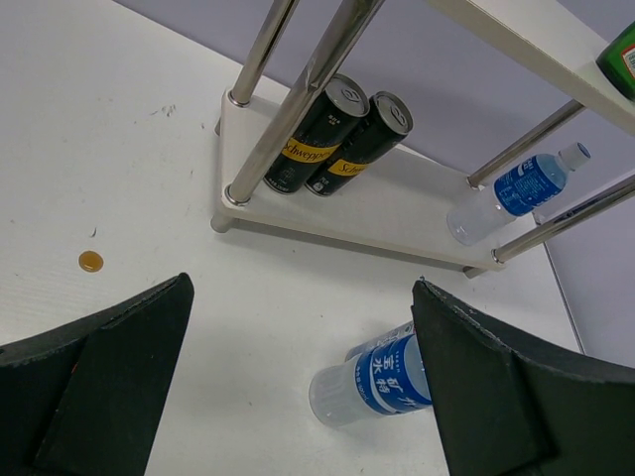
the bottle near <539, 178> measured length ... 8 in
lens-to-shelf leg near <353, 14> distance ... 11 in
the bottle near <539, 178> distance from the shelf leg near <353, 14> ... 14 in
